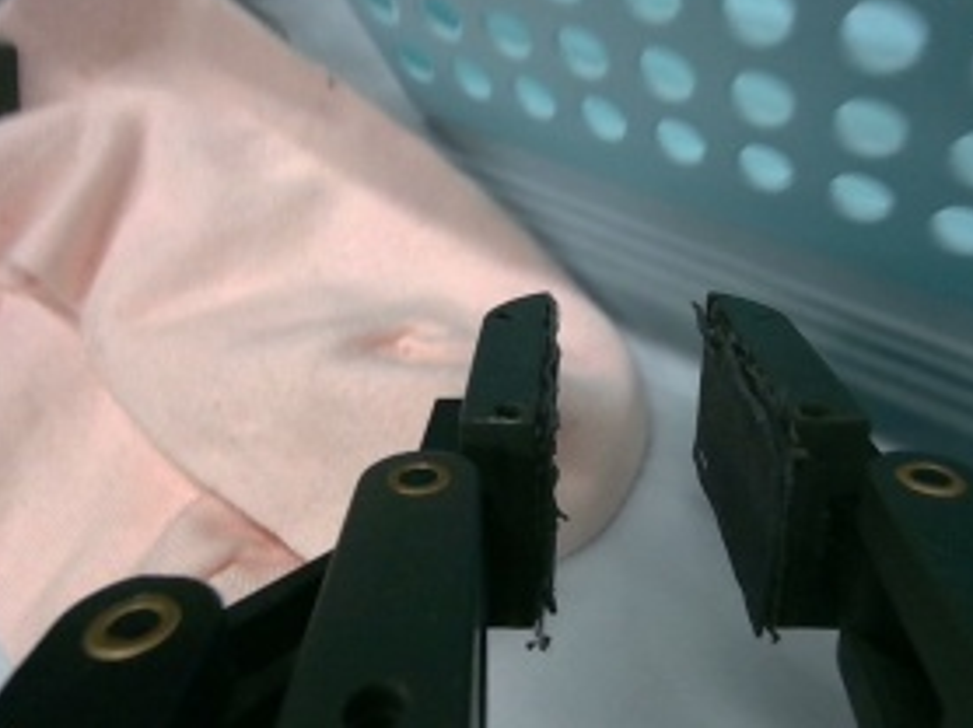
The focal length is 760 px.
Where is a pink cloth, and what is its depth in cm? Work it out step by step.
Pixel: (183, 271)
Edge pixels: (1, 635), (388, 125)
Span in pixels = sqrt((388 - 1)**2 + (635 - 125)**2) = 640 px
Physical span ~ 10.8 cm
Distance = focal length * physical span / span in pixels = 760 * 10.8 / 640 = 12.8 cm
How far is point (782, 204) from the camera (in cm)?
12.3
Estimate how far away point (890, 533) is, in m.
0.06
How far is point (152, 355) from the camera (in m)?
0.13
